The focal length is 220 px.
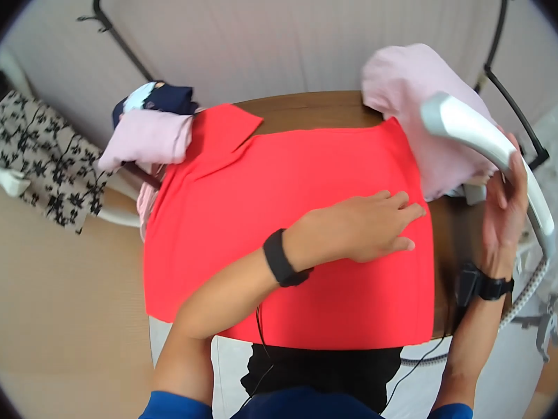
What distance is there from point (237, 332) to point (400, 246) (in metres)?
0.28

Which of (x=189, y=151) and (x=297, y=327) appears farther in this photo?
(x=189, y=151)

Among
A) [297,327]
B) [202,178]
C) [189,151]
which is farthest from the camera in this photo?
[189,151]

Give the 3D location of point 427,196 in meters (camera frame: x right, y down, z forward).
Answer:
(0.255, -0.024, 0.305)

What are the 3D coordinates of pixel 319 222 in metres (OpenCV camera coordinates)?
(0.039, 0.012, 0.208)

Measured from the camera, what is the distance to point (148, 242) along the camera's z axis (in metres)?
0.41

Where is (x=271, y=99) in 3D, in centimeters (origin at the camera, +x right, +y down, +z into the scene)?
(-1.9, -26.3, 46.7)

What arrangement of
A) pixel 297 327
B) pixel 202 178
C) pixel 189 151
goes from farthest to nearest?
1. pixel 189 151
2. pixel 202 178
3. pixel 297 327

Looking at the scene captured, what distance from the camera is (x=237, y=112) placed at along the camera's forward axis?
0.49m

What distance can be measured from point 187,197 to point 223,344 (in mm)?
914

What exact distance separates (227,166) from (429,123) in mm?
361

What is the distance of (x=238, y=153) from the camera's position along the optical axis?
0.43m

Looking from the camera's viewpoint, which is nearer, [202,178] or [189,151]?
[202,178]

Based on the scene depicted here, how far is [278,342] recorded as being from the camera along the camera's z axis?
0.30 meters

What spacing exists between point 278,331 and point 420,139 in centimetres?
38.5

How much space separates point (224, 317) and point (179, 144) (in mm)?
332

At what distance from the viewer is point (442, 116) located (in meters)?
0.17

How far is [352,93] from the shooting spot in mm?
420

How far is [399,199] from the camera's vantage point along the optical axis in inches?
9.92

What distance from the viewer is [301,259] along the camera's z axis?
198 mm

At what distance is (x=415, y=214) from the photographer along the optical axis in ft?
0.77

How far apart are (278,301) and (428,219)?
0.930 feet
